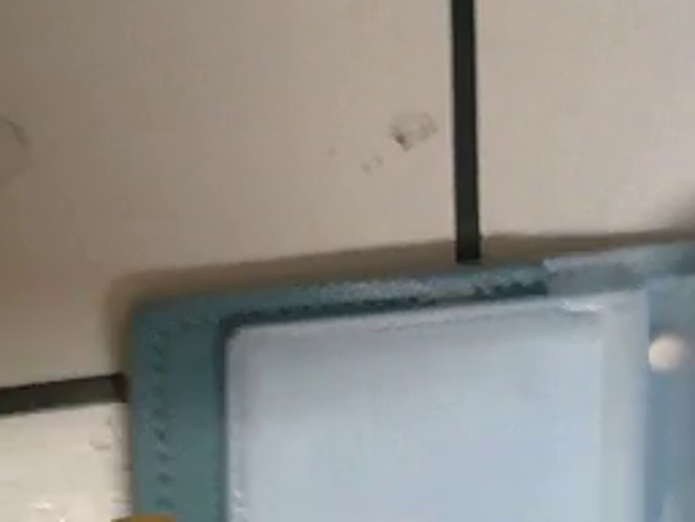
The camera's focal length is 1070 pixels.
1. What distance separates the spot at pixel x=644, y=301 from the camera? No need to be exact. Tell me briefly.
15 centimeters or so.
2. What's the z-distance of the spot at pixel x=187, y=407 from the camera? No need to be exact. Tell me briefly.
Roughly 14 centimeters.
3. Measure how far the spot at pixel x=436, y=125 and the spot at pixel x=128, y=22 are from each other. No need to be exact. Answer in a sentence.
That's roughly 4 centimeters.
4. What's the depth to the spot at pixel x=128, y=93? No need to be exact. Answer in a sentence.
It's roughly 13 centimeters from the lens.
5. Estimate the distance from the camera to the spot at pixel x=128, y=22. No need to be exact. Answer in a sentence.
The depth is 13 centimeters.
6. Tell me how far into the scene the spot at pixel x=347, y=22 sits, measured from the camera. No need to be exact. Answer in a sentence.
The camera is 14 centimeters from the spot at pixel x=347, y=22.
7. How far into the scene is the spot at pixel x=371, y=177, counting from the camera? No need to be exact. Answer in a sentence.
It's about 14 centimeters away.
